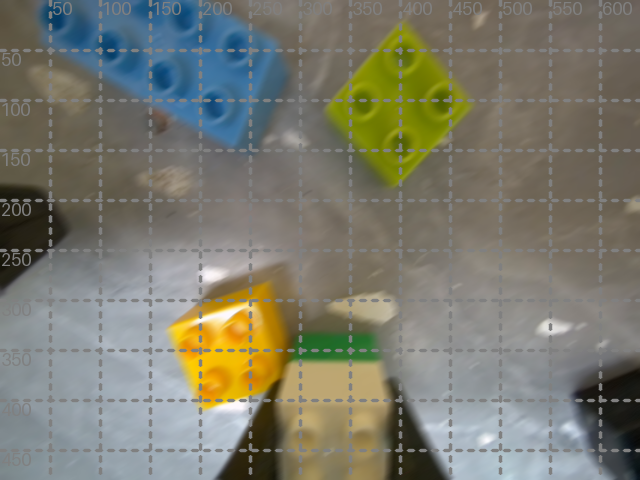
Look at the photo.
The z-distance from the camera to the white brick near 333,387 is 2.9 inches.
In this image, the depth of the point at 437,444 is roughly 4.2 inches.
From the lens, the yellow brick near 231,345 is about 3.1 inches away.
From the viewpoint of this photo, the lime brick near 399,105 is 2.6 inches away.
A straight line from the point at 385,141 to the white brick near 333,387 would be 2.4 inches long.
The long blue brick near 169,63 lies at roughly 2.6 inches from the camera.
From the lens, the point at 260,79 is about 2.8 inches away.
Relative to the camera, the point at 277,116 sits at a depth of 3.5 inches.
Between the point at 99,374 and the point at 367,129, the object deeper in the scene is the point at 99,374.
